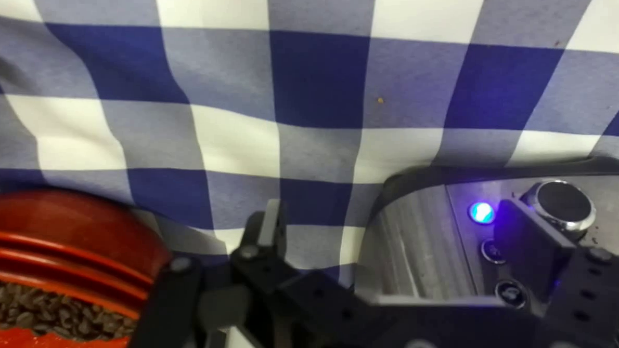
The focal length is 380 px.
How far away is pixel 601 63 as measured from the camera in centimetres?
14.8

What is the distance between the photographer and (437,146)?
181 millimetres

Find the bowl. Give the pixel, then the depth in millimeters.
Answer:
(62, 217), 183 millimeters

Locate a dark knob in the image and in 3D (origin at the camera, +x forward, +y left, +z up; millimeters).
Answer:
(564, 204), at (146, -99, -12)

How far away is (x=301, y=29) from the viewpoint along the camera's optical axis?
14.1cm

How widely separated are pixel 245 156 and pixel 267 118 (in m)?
0.029

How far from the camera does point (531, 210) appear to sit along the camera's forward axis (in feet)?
0.473

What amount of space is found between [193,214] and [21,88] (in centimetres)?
10.1

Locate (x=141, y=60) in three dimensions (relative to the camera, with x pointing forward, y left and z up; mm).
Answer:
(152, 66, 45)

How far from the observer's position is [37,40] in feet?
0.489

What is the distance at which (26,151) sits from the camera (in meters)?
0.191

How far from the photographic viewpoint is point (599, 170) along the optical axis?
168 millimetres

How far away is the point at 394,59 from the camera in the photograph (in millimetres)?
150

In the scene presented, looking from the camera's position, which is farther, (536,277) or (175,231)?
(175,231)

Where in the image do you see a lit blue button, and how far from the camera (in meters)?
(481, 212), 0.160 meters

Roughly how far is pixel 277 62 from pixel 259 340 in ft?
0.324

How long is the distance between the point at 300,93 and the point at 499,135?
0.095 m

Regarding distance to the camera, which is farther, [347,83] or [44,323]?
[44,323]

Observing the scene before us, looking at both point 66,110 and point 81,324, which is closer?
point 66,110

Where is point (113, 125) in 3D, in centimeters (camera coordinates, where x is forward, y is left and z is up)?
(17.8, 9.0, 2.2)
